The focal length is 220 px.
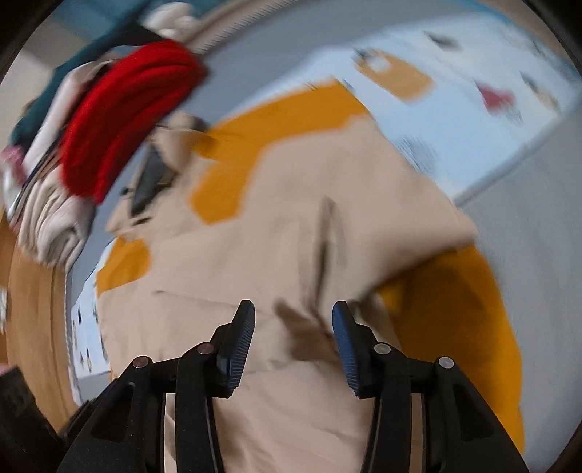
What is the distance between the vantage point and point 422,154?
171 mm

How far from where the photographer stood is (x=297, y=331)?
13.8cm

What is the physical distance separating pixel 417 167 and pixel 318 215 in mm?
115

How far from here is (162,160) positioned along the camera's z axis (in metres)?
0.271

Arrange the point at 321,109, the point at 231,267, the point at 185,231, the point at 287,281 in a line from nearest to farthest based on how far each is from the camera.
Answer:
the point at 287,281, the point at 231,267, the point at 321,109, the point at 185,231

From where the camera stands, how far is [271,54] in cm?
34.6

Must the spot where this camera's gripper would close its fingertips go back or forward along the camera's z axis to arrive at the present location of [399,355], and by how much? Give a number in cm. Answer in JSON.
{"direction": "back", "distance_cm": 6.0}

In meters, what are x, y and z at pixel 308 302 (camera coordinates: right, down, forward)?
(0.009, 0.033, 0.132)

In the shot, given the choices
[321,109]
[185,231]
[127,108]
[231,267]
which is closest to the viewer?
[231,267]

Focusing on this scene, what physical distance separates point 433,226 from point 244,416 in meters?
0.221

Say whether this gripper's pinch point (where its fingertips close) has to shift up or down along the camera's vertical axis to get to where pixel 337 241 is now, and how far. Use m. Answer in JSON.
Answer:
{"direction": "up", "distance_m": 0.040}

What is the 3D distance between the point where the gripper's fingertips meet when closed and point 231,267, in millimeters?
64

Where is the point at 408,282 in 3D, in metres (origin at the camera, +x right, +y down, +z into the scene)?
(0.082, 0.025, 0.142)

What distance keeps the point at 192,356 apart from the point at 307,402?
0.125m

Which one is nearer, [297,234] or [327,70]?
[297,234]

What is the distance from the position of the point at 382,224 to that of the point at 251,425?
0.205 metres

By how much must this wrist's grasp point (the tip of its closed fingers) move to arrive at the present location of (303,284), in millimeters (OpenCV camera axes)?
(6, -14, 3)

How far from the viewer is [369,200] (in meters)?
0.122

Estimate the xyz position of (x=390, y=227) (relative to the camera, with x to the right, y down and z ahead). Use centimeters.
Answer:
(5.4, -1.1, 11.5)

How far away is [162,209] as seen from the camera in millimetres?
304

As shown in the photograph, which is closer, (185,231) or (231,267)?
(231,267)

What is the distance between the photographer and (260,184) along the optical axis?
17.5cm

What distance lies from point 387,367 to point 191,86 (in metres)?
0.678

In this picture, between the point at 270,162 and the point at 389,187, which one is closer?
the point at 389,187

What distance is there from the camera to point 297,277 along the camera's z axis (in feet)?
0.444

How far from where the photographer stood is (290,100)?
25.0 cm

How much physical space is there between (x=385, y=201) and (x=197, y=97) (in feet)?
1.802
